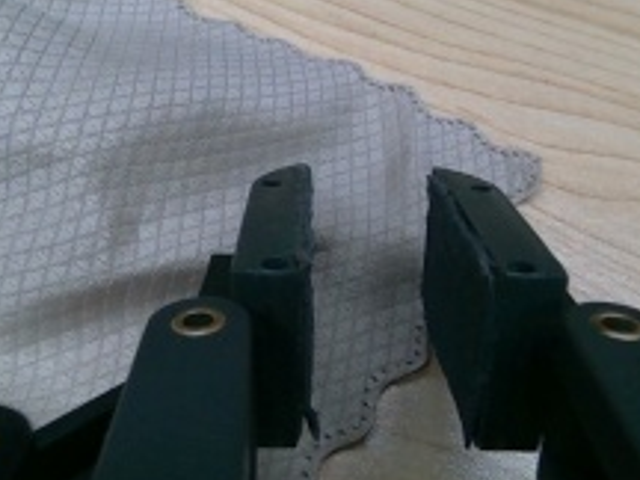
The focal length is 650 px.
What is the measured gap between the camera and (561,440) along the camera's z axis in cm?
6.8

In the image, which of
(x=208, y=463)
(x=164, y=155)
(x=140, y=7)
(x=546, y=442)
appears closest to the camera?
(x=208, y=463)

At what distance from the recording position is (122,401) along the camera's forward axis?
0.058 meters

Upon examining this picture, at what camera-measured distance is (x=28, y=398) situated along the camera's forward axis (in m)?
0.088

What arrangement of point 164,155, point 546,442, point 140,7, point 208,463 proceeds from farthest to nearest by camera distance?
point 140,7 > point 164,155 > point 546,442 > point 208,463

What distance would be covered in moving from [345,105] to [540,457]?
0.065 meters

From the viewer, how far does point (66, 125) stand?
101mm

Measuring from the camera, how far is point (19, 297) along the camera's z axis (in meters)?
0.092

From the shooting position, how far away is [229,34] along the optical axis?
126 mm

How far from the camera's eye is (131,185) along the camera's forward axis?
9.9 cm

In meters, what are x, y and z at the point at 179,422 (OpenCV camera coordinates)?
(-0.012, 0.015, 0.055)

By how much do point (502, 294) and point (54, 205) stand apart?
0.218 feet

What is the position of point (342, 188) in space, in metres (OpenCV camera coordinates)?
(0.003, -0.008, 0.102)

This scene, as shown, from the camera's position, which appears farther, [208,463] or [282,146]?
[282,146]

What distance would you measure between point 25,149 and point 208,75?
1.28 inches

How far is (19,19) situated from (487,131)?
0.090 m

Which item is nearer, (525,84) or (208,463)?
(208,463)

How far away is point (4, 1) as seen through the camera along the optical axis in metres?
0.114

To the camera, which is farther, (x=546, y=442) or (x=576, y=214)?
(x=576, y=214)

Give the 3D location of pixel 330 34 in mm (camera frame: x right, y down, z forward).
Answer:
(2, -45, 139)

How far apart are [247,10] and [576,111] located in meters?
0.074

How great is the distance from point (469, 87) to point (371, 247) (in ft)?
0.172

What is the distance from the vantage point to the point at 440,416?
0.102 m
